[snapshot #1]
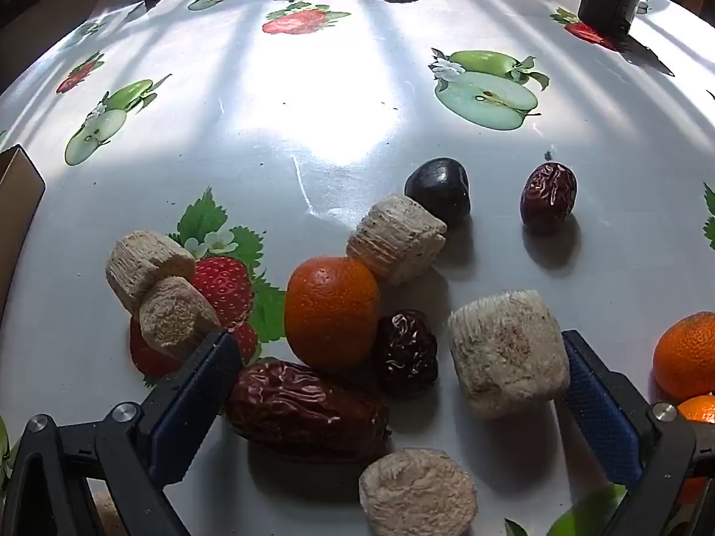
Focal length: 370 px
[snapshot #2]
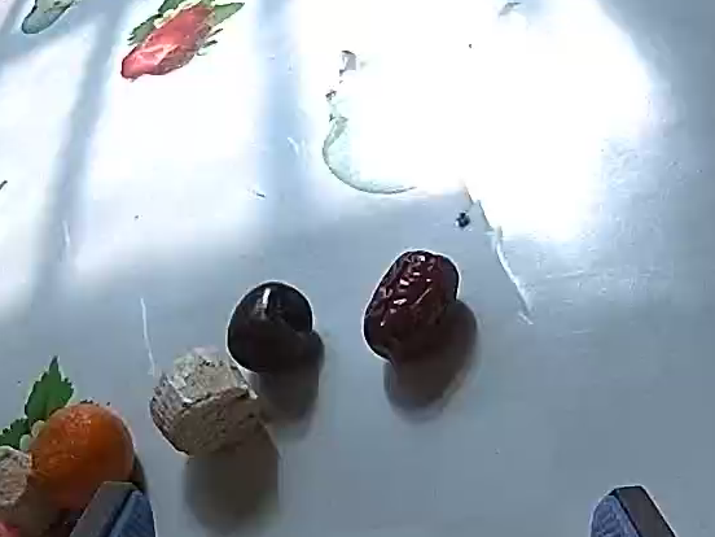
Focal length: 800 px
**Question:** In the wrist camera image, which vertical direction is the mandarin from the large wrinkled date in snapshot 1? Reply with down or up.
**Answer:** up

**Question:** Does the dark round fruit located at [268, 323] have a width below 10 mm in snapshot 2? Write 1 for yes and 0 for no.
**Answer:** 0

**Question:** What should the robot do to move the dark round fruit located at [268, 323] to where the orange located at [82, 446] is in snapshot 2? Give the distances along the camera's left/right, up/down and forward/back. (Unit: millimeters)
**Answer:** left: 56 mm, down: 37 mm and back: 5 mm

